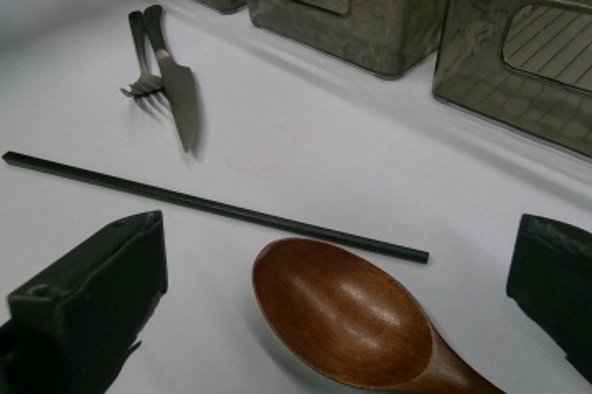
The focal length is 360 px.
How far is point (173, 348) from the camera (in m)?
0.128
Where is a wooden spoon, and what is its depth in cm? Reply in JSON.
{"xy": [350, 320], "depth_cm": 11.4}
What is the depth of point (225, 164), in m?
0.190
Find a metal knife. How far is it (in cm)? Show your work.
Location: (177, 75)
Edges: (163, 80), (190, 71)
Size in the image = √((190 − 163)² + (80 − 71)²) = 28 px
True size ≈ 1.9 cm
Depth = focal length × true size / size in the image = 360 × 1.9 / 28 = 24.4 cm
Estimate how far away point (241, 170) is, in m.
0.185
